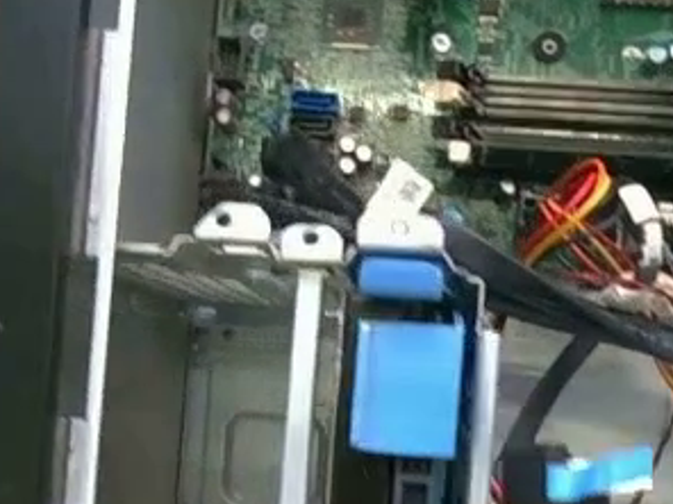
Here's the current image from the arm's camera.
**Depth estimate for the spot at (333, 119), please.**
328 millimetres

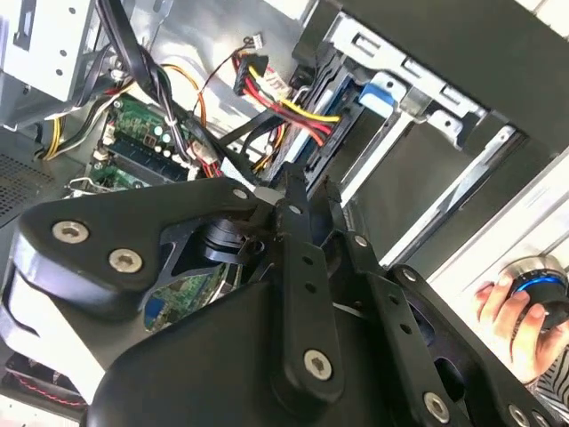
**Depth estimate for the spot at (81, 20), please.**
159 millimetres

